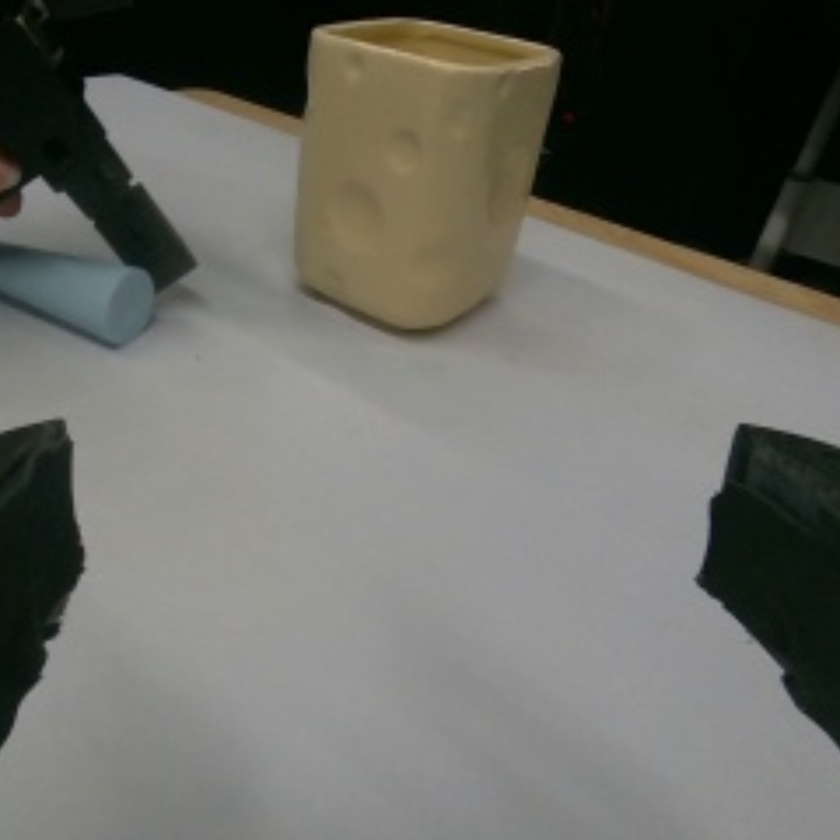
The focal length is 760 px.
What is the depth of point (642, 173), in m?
1.63
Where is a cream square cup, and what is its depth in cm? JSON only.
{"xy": [432, 92], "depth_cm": 27.1}
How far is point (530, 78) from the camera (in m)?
0.28
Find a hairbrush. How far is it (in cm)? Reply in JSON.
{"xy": [89, 295], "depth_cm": 29.7}
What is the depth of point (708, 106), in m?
1.52
